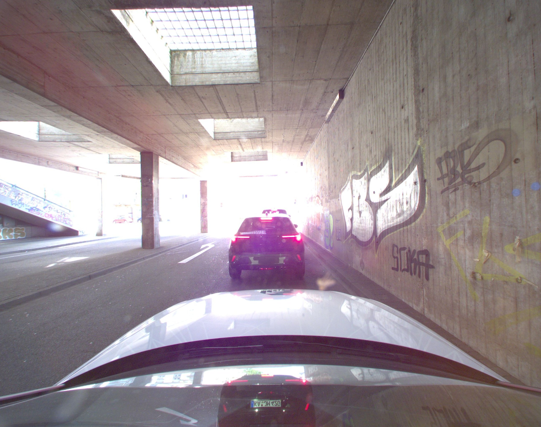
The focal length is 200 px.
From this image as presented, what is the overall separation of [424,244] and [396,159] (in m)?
1.40

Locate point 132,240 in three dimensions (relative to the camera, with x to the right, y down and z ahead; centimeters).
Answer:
(-903, 176, 1287)

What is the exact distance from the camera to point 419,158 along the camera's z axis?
2.80 m

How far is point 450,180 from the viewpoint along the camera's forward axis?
7.59 feet

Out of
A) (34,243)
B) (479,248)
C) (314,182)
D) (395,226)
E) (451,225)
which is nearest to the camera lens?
(479,248)

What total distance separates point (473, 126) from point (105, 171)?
65.1 ft

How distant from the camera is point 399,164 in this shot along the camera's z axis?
3.25m

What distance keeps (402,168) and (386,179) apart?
43 centimetres

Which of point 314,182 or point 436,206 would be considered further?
point 314,182

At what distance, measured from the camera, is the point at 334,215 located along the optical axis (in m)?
6.80

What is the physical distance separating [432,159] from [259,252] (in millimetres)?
3268

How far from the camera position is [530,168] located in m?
1.61

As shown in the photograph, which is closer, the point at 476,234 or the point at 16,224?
the point at 476,234

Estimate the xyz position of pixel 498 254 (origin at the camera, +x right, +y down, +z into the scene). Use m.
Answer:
(2.05, 0.38, 1.85)

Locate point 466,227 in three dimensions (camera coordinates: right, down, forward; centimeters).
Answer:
(205, 16, 216)

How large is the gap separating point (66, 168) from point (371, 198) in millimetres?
17878

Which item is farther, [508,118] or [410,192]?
[410,192]

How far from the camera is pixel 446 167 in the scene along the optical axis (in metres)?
2.37

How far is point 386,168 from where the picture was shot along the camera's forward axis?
3616 mm

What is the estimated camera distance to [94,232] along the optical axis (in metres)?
17.8

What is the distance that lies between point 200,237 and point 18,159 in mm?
9945

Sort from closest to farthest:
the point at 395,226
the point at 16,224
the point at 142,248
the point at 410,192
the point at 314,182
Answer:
1. the point at 410,192
2. the point at 395,226
3. the point at 142,248
4. the point at 314,182
5. the point at 16,224

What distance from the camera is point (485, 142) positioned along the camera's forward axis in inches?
76.7
